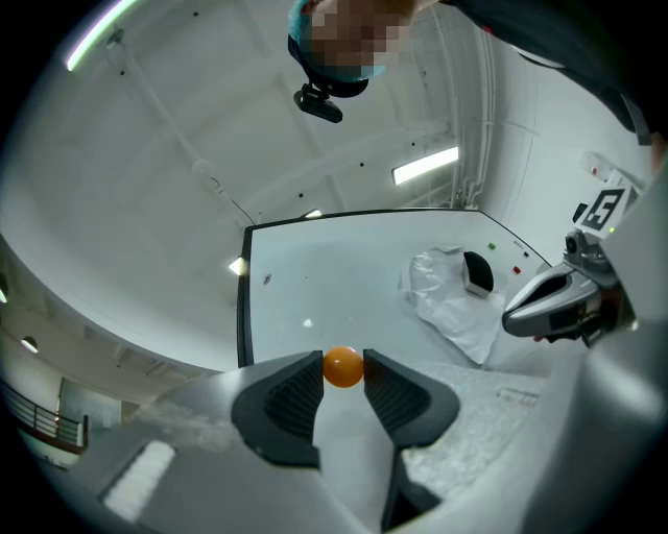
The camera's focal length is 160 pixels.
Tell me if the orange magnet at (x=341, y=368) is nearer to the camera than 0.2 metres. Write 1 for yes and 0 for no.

1

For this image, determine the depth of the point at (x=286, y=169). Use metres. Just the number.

1.94

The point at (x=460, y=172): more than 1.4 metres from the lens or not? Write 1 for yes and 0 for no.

1

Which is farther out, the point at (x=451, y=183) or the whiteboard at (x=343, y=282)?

point at (x=451, y=183)

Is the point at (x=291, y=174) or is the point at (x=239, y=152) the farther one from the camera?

point at (x=291, y=174)

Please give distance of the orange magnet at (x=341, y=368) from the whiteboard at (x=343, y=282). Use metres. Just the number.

0.18

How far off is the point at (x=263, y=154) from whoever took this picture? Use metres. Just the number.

1.70

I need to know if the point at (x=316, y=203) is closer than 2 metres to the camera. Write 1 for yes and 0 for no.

0

